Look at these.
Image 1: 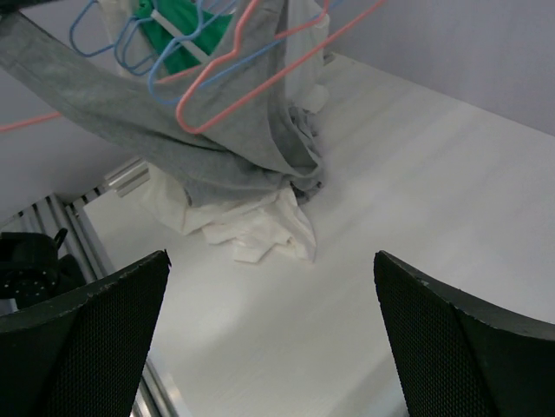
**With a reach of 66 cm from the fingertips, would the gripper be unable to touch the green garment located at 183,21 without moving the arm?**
no

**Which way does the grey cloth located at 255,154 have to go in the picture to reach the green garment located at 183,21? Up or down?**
up

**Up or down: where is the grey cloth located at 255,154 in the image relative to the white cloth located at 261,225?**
up

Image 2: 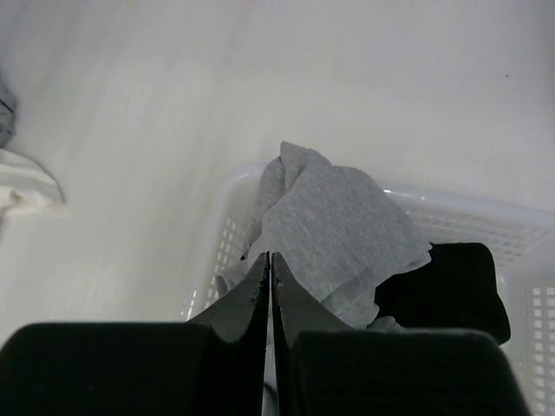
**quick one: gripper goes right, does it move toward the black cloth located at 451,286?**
yes

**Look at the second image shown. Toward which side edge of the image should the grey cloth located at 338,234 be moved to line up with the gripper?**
left

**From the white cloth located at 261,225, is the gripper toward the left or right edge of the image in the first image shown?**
right

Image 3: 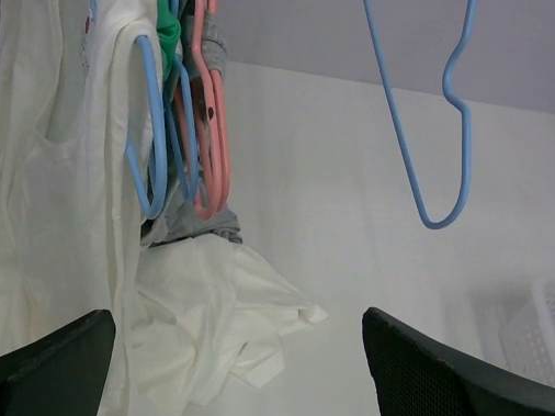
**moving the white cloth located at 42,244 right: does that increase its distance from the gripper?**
no

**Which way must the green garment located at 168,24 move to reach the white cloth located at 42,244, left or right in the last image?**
left

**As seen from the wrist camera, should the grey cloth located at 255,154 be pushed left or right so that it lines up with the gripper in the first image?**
right

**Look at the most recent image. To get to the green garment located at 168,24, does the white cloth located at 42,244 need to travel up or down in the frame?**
up

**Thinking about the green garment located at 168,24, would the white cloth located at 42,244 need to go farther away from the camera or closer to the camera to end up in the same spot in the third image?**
closer

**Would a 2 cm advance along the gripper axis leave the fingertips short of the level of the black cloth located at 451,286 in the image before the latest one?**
yes

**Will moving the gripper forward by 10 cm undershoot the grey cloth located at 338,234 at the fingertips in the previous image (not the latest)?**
no

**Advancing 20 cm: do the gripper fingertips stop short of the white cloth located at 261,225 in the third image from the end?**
yes

